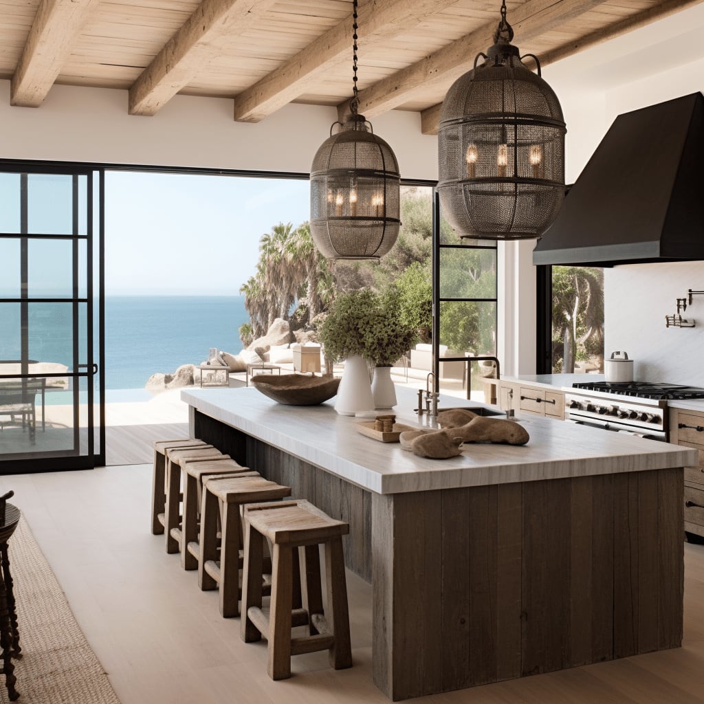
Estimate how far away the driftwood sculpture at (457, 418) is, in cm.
352.0
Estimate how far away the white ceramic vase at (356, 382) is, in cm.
395.7
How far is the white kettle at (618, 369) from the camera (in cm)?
565.6
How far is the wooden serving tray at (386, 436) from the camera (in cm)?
334.6
